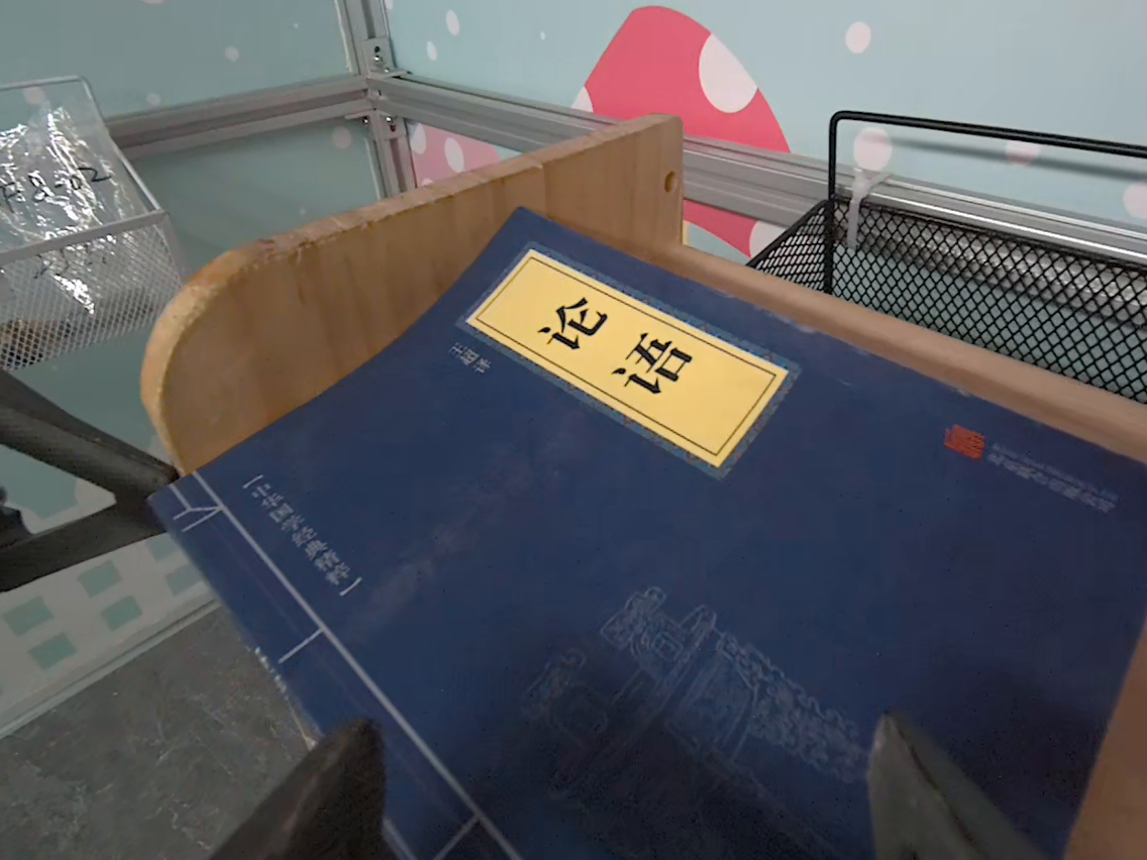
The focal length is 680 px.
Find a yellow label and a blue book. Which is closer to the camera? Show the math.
Yellow label: at (678, 380), depth ≈ 17.0 cm
Blue book: at (631, 539), depth ≈ 14.0 cm
Depths: 14.0 < 17.0
Closer to the camera: blue book
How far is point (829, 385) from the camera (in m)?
0.159
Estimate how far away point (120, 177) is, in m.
0.504
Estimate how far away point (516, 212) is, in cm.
21.9
